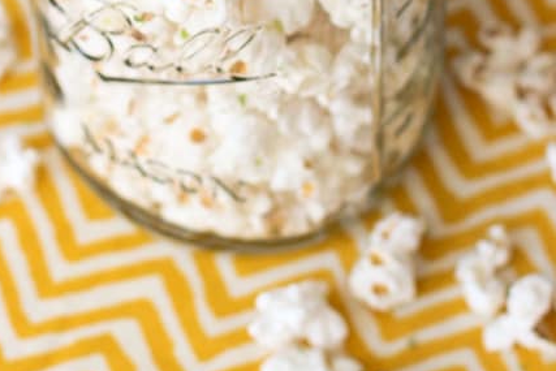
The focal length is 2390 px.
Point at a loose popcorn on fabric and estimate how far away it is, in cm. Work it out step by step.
Location: (297, 318)
Edges: (255, 315), (344, 320)
Apparent size = sqrt((344 - 255)**2 + (320 - 315)**2) = 89 px
Real size ~ 2.1 cm
Depth = focal length * real size / apparent size = 2390 * 2.1 / 89 = 56.4 cm
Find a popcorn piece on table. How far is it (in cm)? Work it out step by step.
Location: (388, 263)
Edges: (373, 307), (405, 214)
Apparent size = sqrt((405 - 373)**2 + (307 - 214)**2) = 98 px
Real size ~ 2.4 cm
Depth = focal length * real size / apparent size = 2390 * 2.4 / 98 = 58.5 cm
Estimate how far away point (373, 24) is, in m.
0.543
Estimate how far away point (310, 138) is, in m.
0.552
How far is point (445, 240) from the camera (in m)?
0.592
